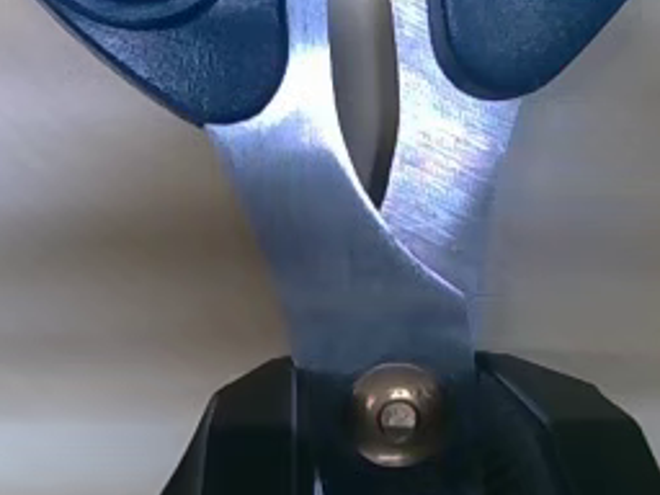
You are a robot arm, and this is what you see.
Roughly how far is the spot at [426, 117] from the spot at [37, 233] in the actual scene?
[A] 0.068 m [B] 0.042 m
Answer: [B] 0.042 m
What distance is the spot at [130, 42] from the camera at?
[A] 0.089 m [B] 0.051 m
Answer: [A] 0.089 m
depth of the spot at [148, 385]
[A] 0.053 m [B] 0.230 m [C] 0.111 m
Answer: [C] 0.111 m
